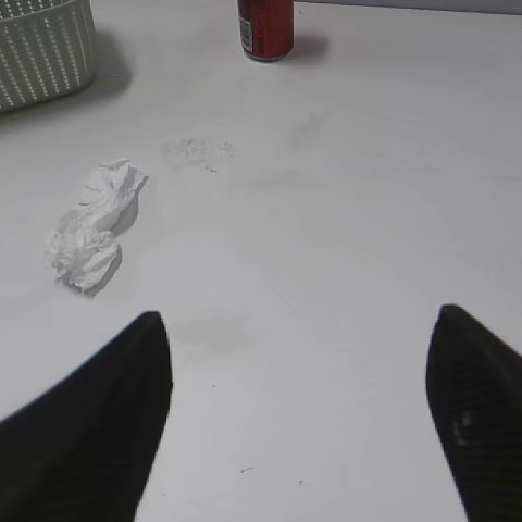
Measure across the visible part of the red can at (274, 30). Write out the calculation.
Physical size ≈ 5.3 cm
Endpoints: (240, 30), (293, 30)
Size in pixels = 293 - 240 = 53 px
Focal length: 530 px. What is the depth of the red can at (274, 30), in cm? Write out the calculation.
Depth = focal length · physical size / size in pixels = 530 · 5.3 / 53 = 53.0 cm
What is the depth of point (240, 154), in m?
0.471
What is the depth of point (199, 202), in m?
0.435
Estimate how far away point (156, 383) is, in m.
0.107
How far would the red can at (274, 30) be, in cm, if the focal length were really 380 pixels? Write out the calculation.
Depth = focal length · physical size / size in pixels = 380 · 5.3 / 53 = 38.0 cm
